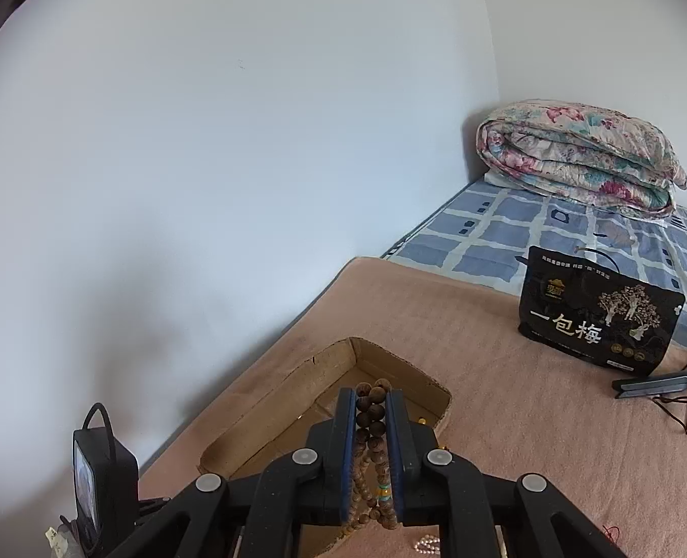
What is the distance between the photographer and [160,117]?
11.87 inches

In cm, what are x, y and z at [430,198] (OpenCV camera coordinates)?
(24.4, -23.4, 84.7)

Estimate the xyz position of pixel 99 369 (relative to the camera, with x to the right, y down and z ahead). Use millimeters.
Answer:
(-324, 105, 305)

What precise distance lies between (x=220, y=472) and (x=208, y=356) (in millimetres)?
187

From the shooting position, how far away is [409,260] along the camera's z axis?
66.3 centimetres

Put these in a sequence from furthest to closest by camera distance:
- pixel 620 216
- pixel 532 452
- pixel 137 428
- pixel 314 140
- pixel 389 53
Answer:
pixel 620 216 → pixel 389 53 → pixel 314 140 → pixel 137 428 → pixel 532 452

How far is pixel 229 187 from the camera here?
0.411 m

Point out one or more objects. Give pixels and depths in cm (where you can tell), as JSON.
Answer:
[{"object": "folded floral quilt", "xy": [580, 153], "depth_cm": 70.5}, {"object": "black printed bag", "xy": [598, 325], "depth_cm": 30.7}, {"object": "long brown bead necklace", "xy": [370, 419]}]

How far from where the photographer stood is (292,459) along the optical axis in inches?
2.76

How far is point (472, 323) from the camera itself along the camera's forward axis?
0.457 metres

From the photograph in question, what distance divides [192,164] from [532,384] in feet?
1.756

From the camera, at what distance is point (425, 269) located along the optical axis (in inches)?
24.59

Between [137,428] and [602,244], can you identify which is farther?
[602,244]

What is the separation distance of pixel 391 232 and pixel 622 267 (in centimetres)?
57.4

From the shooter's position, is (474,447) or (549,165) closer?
(474,447)

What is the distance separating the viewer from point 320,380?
394mm

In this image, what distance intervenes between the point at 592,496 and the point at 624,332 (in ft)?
0.703

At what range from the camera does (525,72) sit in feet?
3.233
